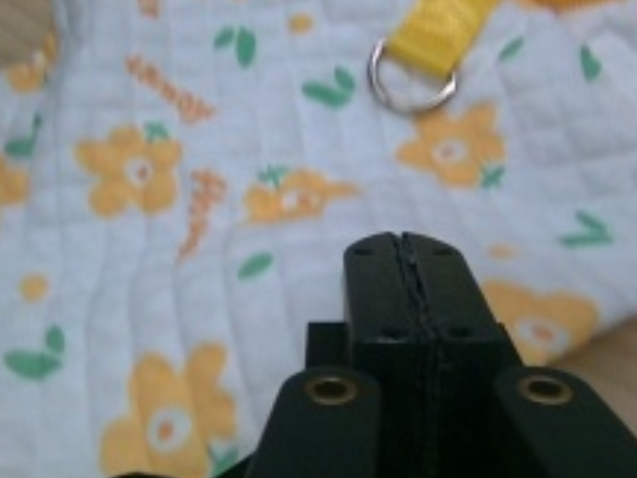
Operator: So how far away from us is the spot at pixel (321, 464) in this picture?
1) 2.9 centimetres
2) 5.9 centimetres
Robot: 2
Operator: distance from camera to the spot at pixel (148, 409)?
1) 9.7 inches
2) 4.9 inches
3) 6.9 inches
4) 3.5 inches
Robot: 2
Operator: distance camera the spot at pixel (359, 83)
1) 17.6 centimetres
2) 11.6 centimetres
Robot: 1
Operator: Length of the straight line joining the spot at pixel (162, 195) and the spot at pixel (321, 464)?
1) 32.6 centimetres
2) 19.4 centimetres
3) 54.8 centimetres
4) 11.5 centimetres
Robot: 4
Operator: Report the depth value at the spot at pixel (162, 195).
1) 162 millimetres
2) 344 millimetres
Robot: 1
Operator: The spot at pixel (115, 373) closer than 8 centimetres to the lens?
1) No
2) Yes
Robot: 1
